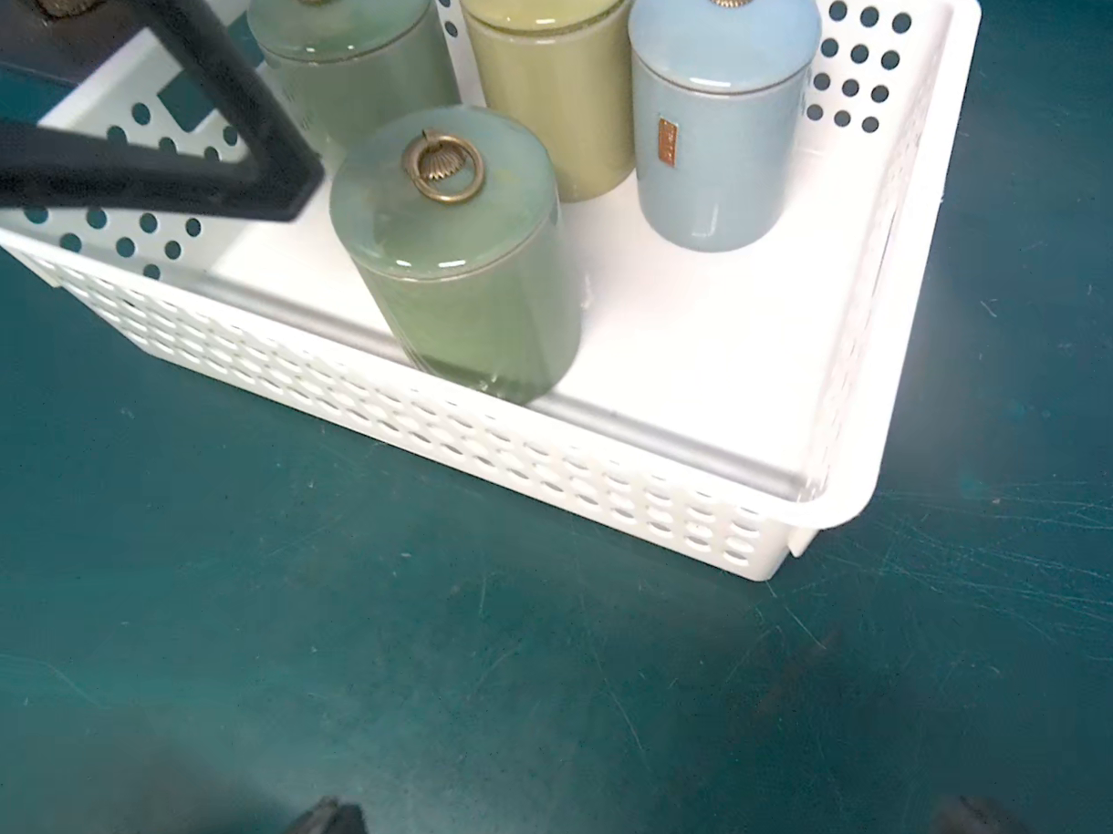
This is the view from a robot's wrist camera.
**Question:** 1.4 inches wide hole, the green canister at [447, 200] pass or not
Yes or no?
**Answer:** no

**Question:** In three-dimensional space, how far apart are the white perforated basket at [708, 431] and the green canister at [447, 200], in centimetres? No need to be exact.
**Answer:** 14 centimetres

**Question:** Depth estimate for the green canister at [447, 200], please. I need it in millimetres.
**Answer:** 210 millimetres

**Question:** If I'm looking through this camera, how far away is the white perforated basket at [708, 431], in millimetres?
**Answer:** 279 millimetres

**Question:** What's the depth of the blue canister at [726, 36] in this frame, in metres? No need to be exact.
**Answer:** 0.24 metres

